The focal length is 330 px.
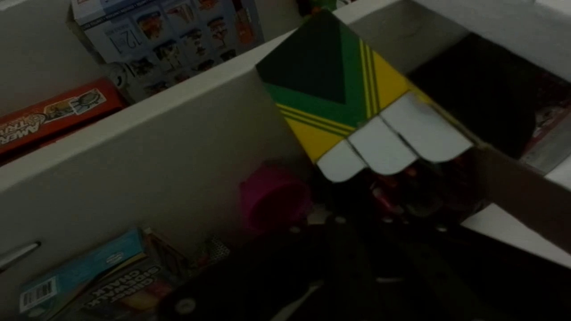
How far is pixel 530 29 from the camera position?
16.1 cm

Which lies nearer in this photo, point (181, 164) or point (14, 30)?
point (181, 164)

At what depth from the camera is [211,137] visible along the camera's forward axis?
220 millimetres

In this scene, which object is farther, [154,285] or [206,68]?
[206,68]

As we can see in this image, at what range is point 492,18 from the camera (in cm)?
17.6

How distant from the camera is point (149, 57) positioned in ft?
1.255

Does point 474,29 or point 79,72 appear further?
point 79,72

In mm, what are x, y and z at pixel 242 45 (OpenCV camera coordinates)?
(-59, -152, 423)

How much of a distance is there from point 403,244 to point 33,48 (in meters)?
0.452

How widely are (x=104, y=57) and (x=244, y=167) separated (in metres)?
0.236

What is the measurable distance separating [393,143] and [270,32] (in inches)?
14.67

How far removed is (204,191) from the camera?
0.819ft

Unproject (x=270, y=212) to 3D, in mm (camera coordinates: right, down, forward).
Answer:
(-14, 40, 265)

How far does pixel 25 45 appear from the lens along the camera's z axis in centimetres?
36.8

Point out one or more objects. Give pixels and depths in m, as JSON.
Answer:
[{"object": "sidewalk chalk box", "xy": [88, 281], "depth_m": 0.216}, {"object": "carton", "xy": [338, 84], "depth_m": 0.174}, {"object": "pink cup", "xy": [267, 196], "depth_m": 0.259}]

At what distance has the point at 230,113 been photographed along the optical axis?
214mm

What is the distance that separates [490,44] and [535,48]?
11.4 centimetres

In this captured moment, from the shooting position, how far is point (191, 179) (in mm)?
236
